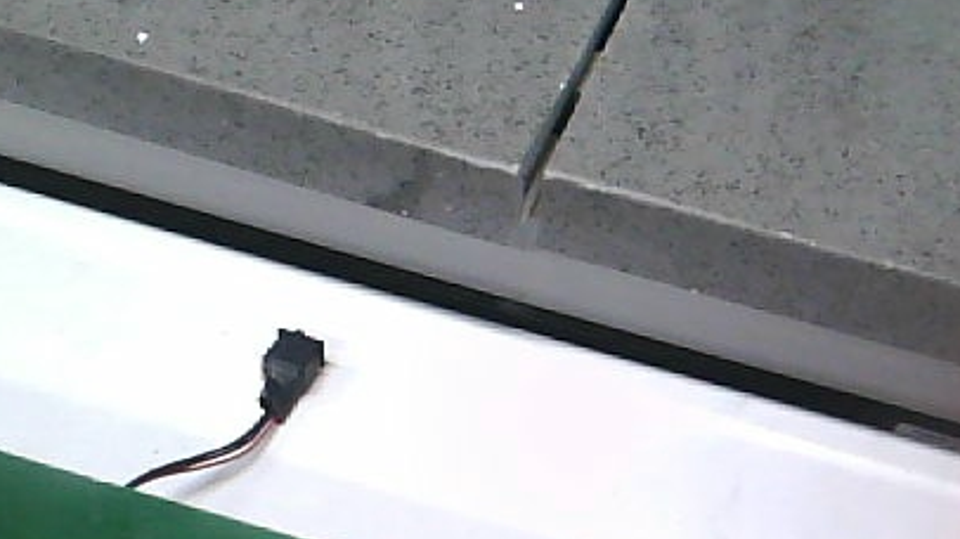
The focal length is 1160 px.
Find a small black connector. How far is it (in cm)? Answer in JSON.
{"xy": [296, 360], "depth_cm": 48.8}
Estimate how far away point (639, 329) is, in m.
0.516
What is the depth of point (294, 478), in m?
0.460
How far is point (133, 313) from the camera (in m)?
0.511
